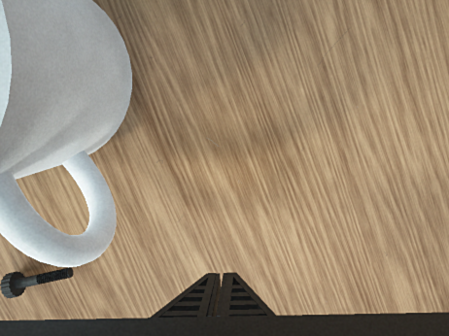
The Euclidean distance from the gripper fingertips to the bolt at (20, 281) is 12 centimetres.
